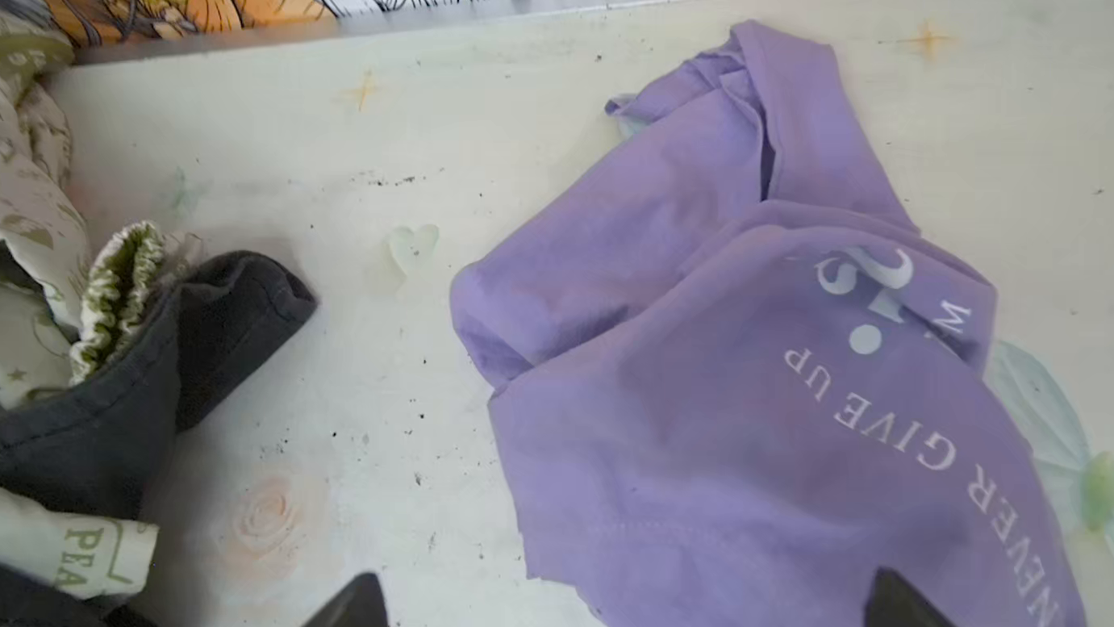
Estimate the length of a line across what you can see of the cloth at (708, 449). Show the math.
Real size ≈ 17.5 cm
Edges: (516, 507), (982, 369)
Size in the image = √((982 − 516)² + (507 − 369)²) = 486 px
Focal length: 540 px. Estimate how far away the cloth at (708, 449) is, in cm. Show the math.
Depth = focal length × real size ÷ size in the image = 540 × 17.5 ÷ 486 = 19.4 cm
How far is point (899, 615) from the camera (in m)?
0.082
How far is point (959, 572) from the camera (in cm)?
15.7
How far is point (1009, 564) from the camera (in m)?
0.158
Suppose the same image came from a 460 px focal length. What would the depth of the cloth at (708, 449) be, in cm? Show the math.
Depth = focal length × real size ÷ size in the image = 460 × 17.5 ÷ 486 = 16.6 cm
